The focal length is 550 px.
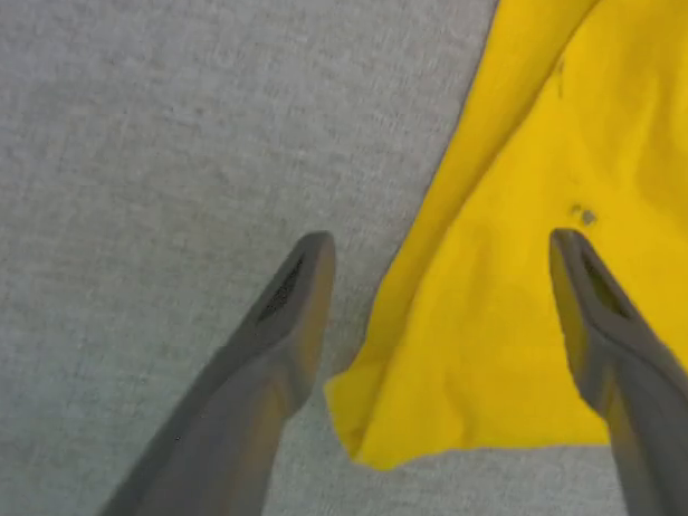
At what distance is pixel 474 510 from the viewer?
0.154 meters

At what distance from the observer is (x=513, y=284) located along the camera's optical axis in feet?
0.469

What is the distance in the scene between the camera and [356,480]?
0.148 meters

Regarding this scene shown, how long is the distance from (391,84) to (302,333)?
0.253 ft

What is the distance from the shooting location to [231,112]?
13.3 centimetres

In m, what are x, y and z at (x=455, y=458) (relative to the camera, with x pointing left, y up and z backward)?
(-0.031, -0.055, -0.151)

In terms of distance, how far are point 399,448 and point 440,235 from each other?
0.055m

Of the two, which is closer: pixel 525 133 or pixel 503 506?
pixel 525 133

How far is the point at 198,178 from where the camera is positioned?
5.25 inches

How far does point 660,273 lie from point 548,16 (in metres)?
0.082

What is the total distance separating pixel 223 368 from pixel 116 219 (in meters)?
0.067

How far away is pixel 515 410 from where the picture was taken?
14.8cm

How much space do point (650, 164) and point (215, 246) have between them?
11.8 centimetres

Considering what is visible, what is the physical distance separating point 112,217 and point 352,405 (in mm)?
72

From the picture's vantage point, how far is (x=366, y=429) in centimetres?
13.6

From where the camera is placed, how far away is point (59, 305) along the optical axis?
0.133 metres

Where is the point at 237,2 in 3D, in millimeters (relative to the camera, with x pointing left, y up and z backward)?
(26, 62, -131)

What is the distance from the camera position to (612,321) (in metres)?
0.080

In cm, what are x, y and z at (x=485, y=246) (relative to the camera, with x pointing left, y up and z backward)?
(-3.7, 0.3, -13.9)

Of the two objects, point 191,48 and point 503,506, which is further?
point 503,506
